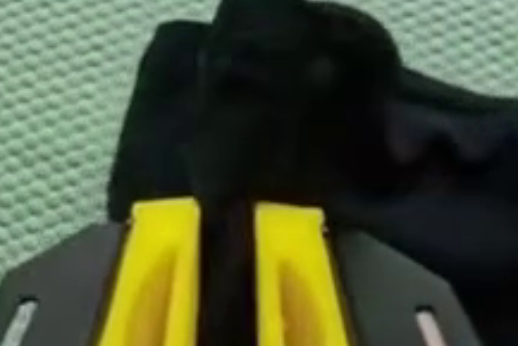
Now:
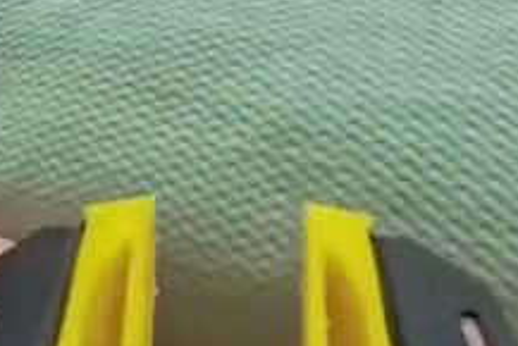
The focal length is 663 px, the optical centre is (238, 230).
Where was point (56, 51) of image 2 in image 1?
out of view
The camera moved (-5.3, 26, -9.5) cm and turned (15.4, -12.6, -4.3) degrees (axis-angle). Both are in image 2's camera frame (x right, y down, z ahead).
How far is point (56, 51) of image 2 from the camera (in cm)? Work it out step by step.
In image 1: out of view, so can't triangulate
Depth ≈ 32.8 cm
